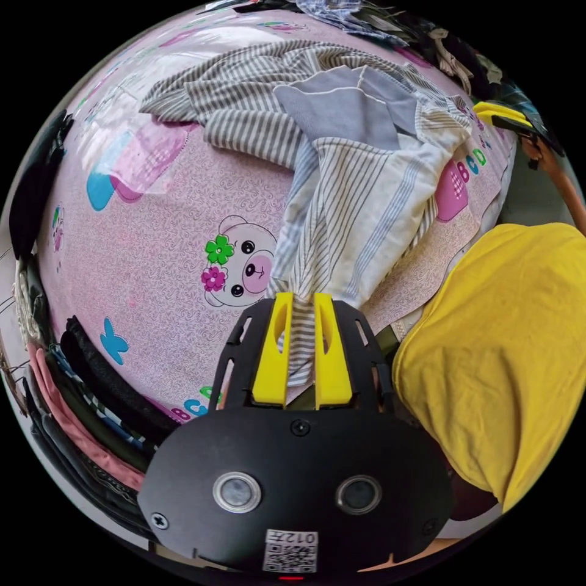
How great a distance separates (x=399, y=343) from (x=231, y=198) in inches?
14.47

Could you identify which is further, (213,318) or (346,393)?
(213,318)

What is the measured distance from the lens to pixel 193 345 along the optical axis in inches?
9.80

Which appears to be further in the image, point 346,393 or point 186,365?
point 186,365

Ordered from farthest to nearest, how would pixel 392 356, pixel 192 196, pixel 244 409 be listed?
pixel 392 356, pixel 192 196, pixel 244 409

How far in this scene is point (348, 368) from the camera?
2.84 inches

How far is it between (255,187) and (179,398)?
427mm

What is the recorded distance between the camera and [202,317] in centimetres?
24.0

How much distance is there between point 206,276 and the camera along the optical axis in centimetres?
22.5

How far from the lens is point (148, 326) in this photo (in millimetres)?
240

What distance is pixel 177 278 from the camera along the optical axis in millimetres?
221

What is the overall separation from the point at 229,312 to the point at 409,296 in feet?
0.921

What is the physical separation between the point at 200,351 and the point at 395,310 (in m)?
0.328

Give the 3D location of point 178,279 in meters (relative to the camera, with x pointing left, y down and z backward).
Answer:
(0.176, -0.027, -0.222)

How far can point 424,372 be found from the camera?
199mm

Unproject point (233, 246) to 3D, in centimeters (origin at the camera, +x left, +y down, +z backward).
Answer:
(8.4, -7.0, -21.7)

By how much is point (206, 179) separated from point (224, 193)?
0.129 ft

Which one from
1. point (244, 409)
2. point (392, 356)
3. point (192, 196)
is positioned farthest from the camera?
point (392, 356)

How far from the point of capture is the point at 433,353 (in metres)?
0.199

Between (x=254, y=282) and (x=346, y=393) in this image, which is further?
(x=254, y=282)

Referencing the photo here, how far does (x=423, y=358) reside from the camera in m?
0.213

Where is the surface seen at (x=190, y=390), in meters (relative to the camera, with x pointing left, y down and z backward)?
(0.215, 0.190, -0.281)

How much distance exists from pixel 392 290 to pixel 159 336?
15.78 inches
